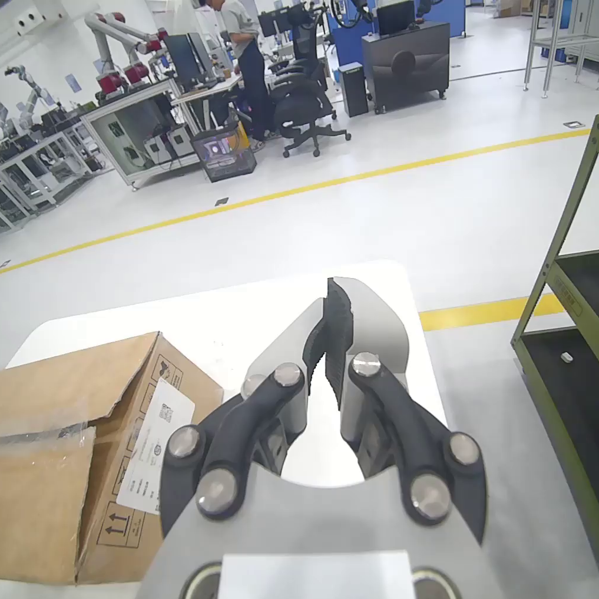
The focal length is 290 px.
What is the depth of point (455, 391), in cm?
91.8
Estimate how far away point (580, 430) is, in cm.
65.5
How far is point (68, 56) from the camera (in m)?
3.84
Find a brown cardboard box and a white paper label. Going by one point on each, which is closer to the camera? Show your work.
Brown cardboard box: at (43, 517), depth ≈ 19.7 cm
White paper label: at (169, 411), depth ≈ 33.9 cm
Depths: 19.7 < 33.9
Answer: brown cardboard box
